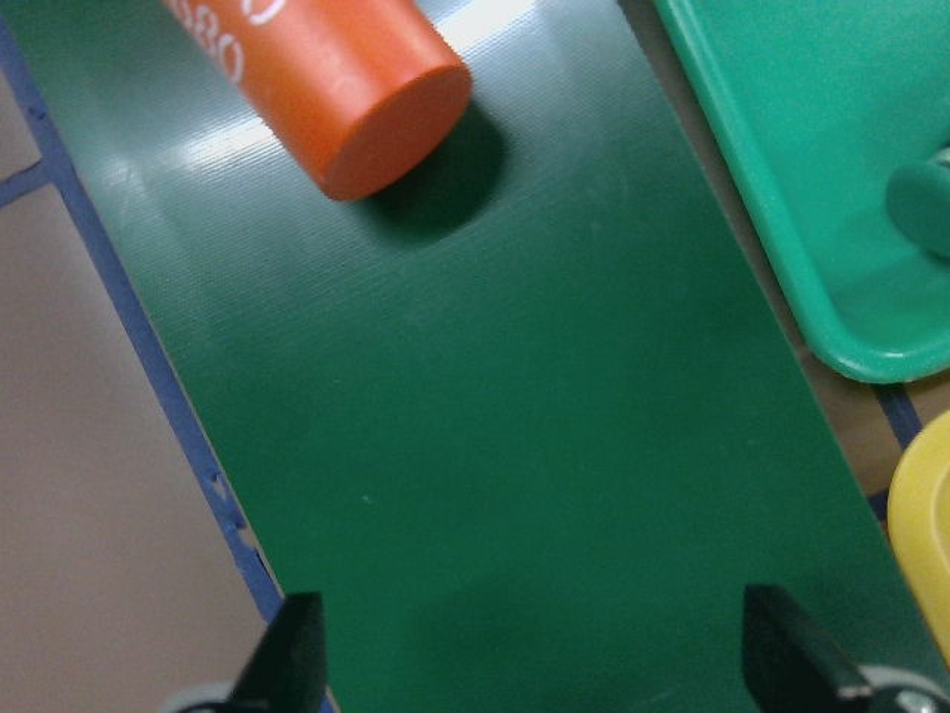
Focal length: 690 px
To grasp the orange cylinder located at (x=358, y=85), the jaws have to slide left.
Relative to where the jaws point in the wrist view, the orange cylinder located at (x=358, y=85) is 11.5 centimeters up.
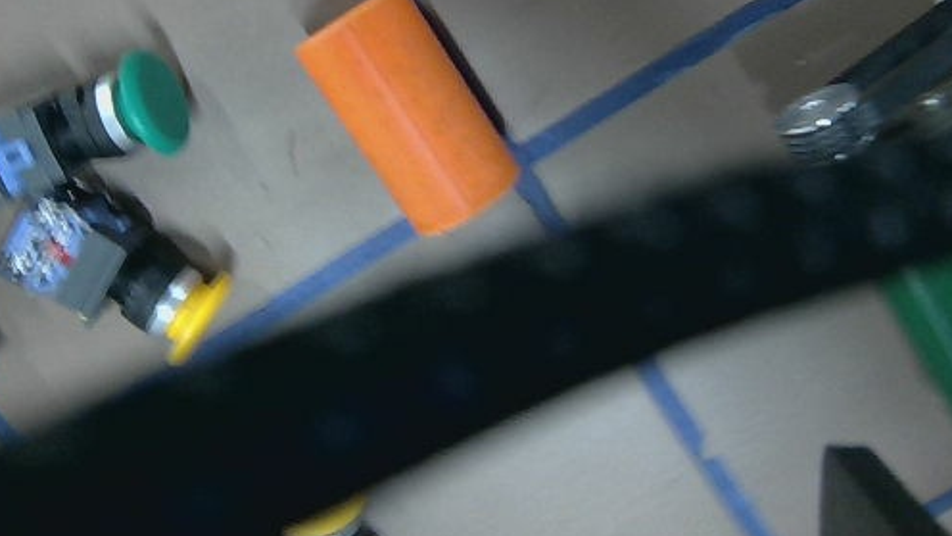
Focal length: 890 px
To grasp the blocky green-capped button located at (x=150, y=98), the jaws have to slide left.
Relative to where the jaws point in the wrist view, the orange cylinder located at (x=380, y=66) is 7.0 centimeters up.
